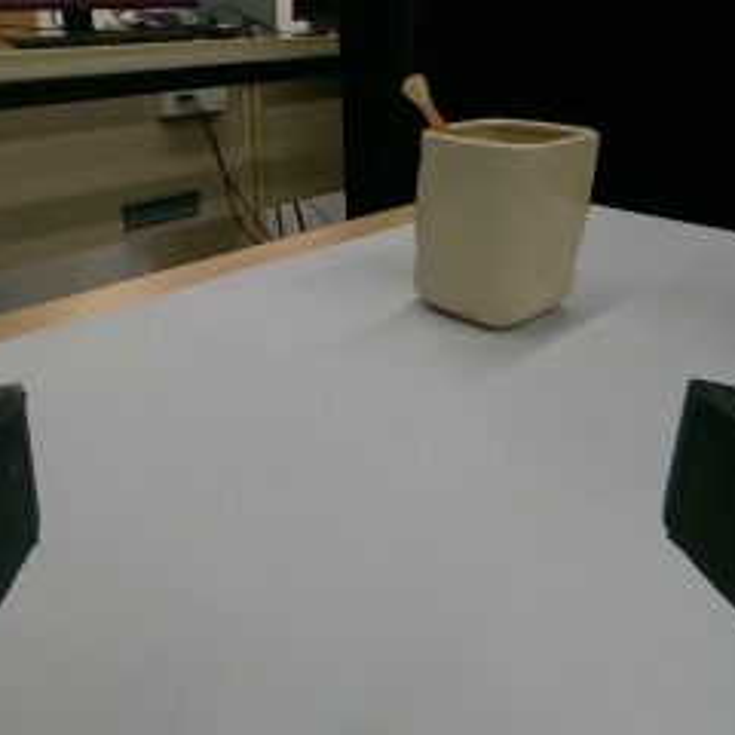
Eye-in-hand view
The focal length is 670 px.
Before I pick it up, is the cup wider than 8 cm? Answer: Yes.
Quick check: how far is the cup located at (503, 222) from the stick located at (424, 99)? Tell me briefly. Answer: Best guess: 8 cm.
